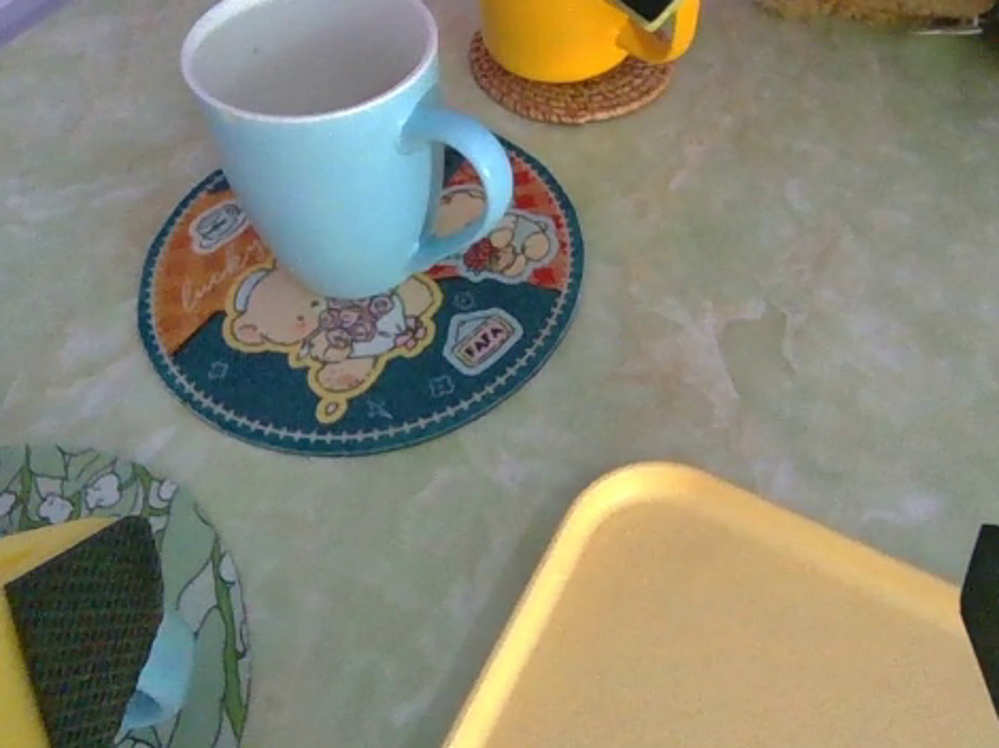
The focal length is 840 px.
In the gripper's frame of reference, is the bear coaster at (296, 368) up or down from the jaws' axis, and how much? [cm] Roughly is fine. Move the gripper 12 centimetres down.
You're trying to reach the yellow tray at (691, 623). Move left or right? right
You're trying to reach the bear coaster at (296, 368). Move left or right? left
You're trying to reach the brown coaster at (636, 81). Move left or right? right
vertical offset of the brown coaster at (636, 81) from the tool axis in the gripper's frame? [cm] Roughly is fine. Move 6 centimetres down.
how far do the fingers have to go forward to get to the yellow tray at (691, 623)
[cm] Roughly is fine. Approximately 10 centimetres.
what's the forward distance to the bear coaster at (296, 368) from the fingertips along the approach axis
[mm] Estimated 181 millimetres.
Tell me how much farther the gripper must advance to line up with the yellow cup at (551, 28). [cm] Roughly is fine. About 31 centimetres, forward only.
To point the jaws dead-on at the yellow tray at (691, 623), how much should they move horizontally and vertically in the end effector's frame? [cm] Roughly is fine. It's 4 centimetres right and 15 centimetres down.
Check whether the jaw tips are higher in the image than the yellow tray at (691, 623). Yes.
